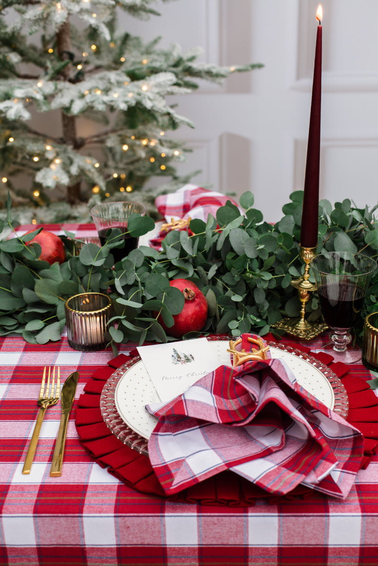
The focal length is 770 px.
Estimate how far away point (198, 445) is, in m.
0.842
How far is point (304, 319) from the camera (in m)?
1.144
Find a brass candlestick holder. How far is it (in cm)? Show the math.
Position in the image: (304, 296)
Opposite edges: (300, 337), (307, 248)
Size in the image = sqrt((307 - 300)^2 + (337 - 248)^2) = 89 px
Actual size ≈ 13.1 cm
Depth = focal length * actual size / size in the image = 770 * 13.1 / 89 = 113.3 cm
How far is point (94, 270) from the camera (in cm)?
117.3
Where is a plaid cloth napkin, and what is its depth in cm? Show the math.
Position in the image: (253, 433)
Opposite edges: (157, 424), (363, 445)
Size in the image = sqrt((363 - 157)^2 + (445 - 424)^2) = 207 px
Actual size ≈ 22.7 cm
Depth = focal length * actual size / size in the image = 770 * 22.7 / 207 = 84.4 cm
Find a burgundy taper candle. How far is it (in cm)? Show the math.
Position in the image: (312, 152)
Opposite edges: (309, 246), (319, 5)
Size in the image = sqrt((319 - 309)^2 + (246 - 5)^2) = 241 px
Actual size ≈ 32.3 cm
Depth = focal length * actual size / size in the image = 770 * 32.3 / 241 = 103.2 cm
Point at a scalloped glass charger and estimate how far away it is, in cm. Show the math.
Position in the image: (144, 393)
Opposite edges: (99, 407), (334, 373)
Size in the image = sqrt((334 - 99)^2 + (407 - 373)^2) = 237 px
Actual size ≈ 29.2 cm
Depth = focal length * actual size / size in the image = 770 * 29.2 / 237 = 94.9 cm
